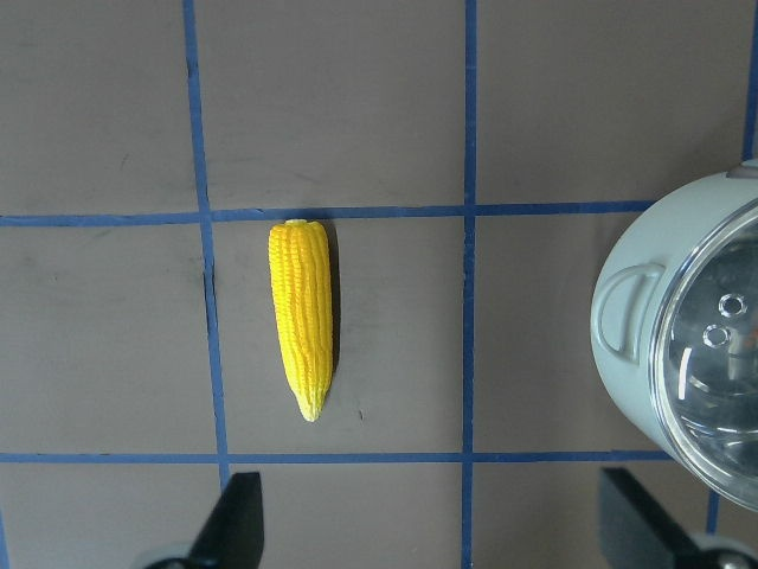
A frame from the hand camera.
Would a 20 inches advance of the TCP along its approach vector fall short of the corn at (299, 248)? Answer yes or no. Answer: No.
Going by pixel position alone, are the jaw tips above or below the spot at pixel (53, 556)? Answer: Above.
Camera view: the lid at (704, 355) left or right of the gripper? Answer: Right.
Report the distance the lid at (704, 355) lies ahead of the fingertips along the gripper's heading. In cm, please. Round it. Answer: 29 centimeters.
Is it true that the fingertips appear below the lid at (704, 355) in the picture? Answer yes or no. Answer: Yes.
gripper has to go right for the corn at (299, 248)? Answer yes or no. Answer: No.
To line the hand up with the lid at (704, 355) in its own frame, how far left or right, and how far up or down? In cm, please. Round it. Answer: 26 centimeters right, 3 centimeters down.
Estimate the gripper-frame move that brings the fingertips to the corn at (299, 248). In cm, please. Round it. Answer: 8 centimeters left, 6 centimeters up, 30 centimeters forward.
